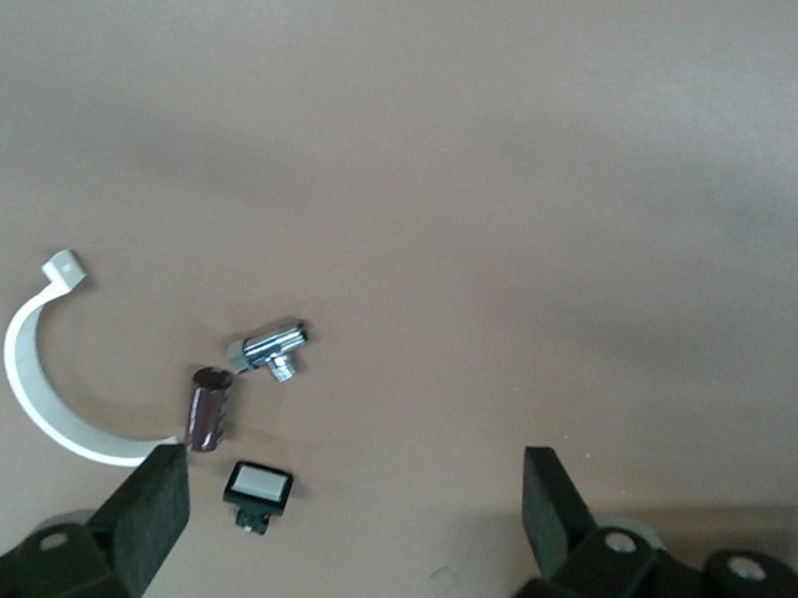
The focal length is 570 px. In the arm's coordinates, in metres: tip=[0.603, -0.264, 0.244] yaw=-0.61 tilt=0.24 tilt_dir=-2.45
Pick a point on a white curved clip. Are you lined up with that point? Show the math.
White curved clip: pixel (27, 372)
Spot straight below the gripper: (399, 240)
Offset right in the picture ≈ -0.297 m
Offset up in the picture ≈ -0.106 m
Picture right, in the arm's axes = (cos(yaw), sin(yaw)) = (cos(-0.61), sin(-0.61)) = (0.820, -0.573)
Picture up, in the arm's axes = (-sin(yaw), cos(yaw)) = (0.573, 0.820)
Move = offset right × picture right + offset up × picture up = -0.297 × (0.820, -0.573) + (-0.106) × (0.573, 0.820) = (-0.304, 0.083) m
Target = tip + move = (0.603, -0.264) + (-0.304, 0.083) = (0.299, -0.181) m
Distance to move = √((-0.304)² + 0.083²) = 0.315 m
Lined up (within 0.02 m)? 0.315 ≥ 0.02, so no
